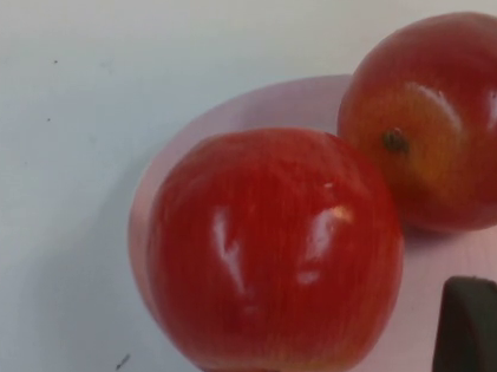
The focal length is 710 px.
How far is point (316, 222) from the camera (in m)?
0.193
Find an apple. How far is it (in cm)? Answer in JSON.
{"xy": [276, 240], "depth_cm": 19.1}
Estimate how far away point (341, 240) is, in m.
0.194
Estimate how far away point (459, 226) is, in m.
0.254
